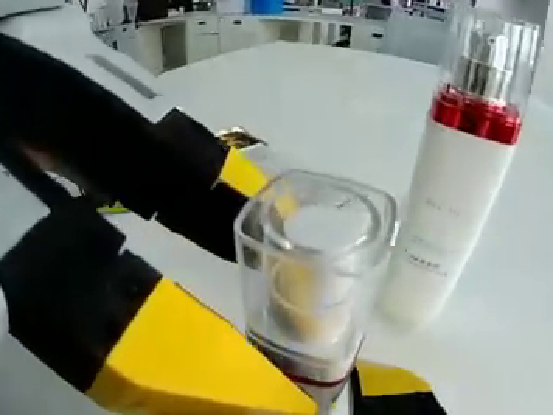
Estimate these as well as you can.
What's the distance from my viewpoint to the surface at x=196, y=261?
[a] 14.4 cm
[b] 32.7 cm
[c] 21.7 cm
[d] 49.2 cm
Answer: [c] 21.7 cm
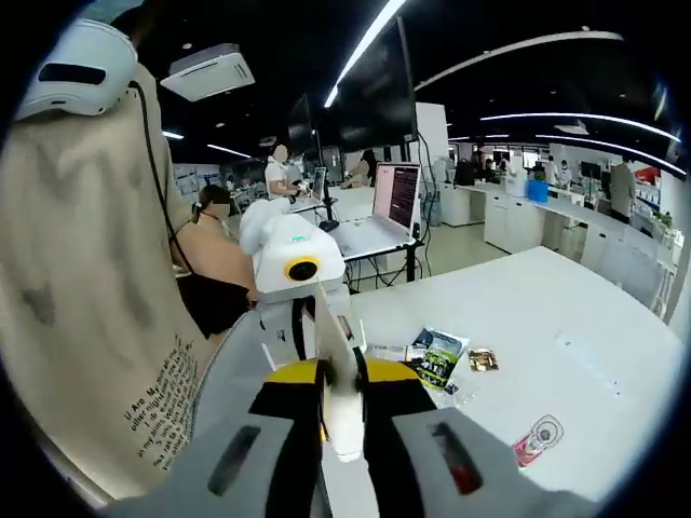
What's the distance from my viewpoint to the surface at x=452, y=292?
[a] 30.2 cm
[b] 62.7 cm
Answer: [b] 62.7 cm
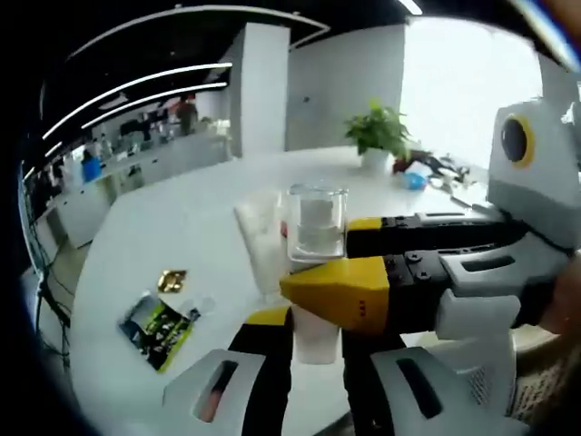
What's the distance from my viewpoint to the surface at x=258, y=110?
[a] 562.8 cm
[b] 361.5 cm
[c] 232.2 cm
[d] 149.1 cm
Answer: [c] 232.2 cm
